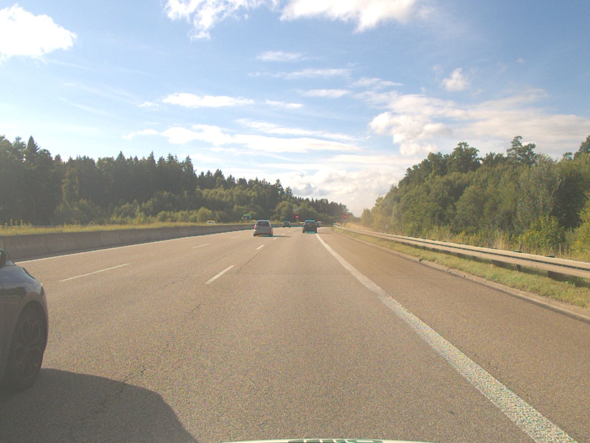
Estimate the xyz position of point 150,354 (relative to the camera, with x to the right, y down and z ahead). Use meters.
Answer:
(-1.65, 1.45, 6.82)

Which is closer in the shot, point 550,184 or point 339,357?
point 339,357

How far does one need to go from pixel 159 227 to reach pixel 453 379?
4230 cm

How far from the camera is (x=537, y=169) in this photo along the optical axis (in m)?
63.8

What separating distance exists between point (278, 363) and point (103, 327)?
10.7 ft

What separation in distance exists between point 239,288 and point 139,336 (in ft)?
18.5

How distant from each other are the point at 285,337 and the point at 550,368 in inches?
127

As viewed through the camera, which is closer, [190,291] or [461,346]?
[461,346]

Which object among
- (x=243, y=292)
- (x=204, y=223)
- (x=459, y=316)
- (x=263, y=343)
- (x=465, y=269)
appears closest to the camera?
(x=263, y=343)

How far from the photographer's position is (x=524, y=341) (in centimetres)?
787

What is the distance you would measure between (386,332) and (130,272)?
35.0 ft

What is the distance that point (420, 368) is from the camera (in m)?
6.26

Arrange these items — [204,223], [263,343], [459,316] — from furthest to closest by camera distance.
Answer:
1. [204,223]
2. [459,316]
3. [263,343]

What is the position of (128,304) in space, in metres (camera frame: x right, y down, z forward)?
(-2.96, 1.40, 10.66)

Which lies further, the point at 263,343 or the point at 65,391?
the point at 263,343

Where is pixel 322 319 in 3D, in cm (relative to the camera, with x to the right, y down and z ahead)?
(42, 145, 921)

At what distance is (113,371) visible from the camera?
19.4 ft

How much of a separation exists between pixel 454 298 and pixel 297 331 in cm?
493

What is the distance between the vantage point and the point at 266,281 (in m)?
15.0

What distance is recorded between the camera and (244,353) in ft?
22.9

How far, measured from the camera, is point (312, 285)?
14.2 metres

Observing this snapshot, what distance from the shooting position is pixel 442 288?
1378cm

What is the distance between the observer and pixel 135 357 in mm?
6577
